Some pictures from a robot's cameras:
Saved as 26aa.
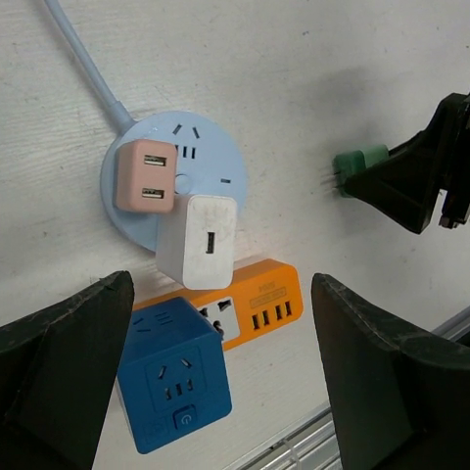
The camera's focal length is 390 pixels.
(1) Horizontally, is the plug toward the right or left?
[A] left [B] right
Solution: A
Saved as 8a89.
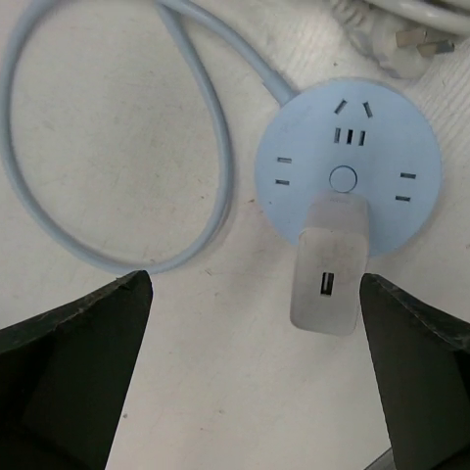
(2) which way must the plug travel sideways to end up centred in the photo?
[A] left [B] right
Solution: A
